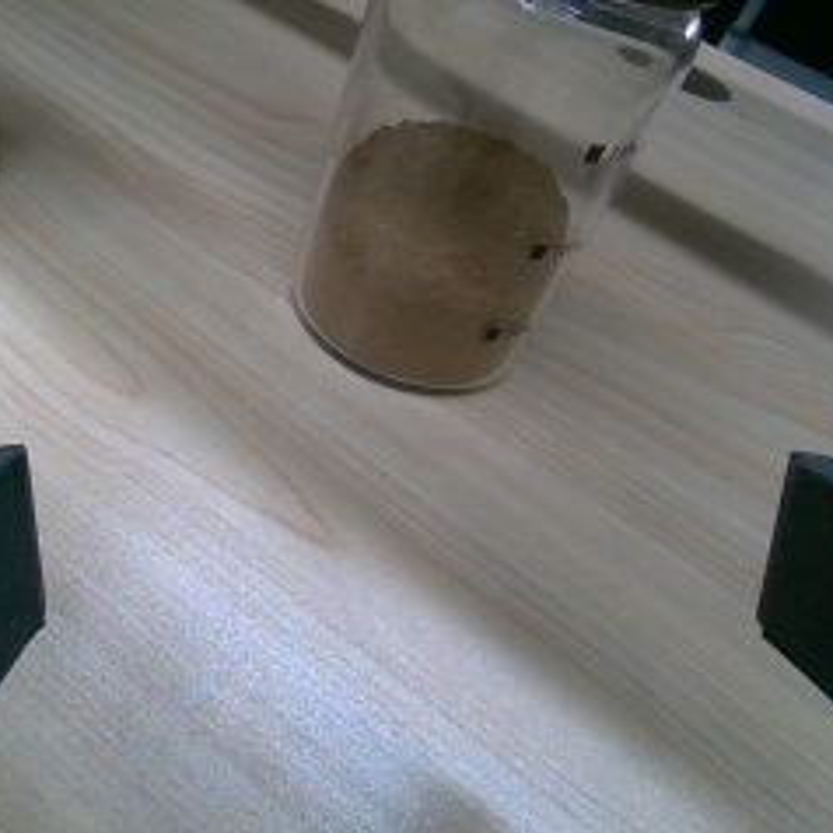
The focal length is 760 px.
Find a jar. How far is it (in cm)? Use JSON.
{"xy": [505, 92], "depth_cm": 12.6}
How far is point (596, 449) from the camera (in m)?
0.175
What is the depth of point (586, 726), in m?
0.127
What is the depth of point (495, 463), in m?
0.164
